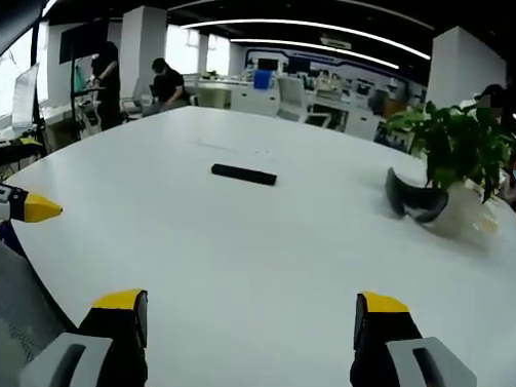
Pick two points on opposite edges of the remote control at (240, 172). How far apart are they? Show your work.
Physical span ≈ 15.1 cm
Edge pixels: (211, 167), (275, 180)
Span in the image = √((275 − 211)² + (180 − 167)²) = 65 px
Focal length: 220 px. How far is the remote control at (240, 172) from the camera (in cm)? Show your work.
Depth = focal length × physical span / span in the image = 220 × 15.1 / 65 = 51.1 cm
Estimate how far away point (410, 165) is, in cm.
73.4
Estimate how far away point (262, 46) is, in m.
4.919
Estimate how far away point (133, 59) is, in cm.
285.5
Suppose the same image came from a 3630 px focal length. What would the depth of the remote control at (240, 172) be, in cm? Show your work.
Depth = focal length × physical span / span in the image = 3630 × 15.1 / 65 = 843.3 cm
